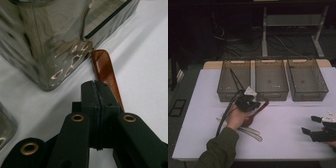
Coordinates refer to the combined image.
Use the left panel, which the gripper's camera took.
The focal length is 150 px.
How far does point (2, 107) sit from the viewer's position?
0.262ft

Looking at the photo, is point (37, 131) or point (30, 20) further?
point (37, 131)

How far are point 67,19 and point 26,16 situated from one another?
0.023m

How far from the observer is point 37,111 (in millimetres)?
114

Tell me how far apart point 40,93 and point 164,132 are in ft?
0.331

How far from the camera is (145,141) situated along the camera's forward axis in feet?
0.185

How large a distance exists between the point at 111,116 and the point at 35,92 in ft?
0.232

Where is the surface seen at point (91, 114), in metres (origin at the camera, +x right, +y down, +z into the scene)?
(0.004, 0.015, 0.075)

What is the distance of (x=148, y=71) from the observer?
14.3 cm

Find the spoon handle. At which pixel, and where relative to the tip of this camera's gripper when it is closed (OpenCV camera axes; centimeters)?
(105, 64), offset (1.2, -2.4, 1.9)

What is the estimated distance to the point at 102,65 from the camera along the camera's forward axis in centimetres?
13.2

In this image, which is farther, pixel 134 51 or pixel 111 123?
pixel 134 51

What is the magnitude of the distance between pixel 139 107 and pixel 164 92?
30 mm

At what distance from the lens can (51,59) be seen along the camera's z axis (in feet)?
0.300

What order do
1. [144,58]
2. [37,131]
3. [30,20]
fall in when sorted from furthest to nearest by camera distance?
1. [144,58]
2. [37,131]
3. [30,20]

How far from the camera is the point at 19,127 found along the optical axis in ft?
0.353

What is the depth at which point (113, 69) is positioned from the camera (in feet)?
0.457

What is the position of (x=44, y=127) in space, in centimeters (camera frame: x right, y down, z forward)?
(-2.9, 3.1, 10.9)
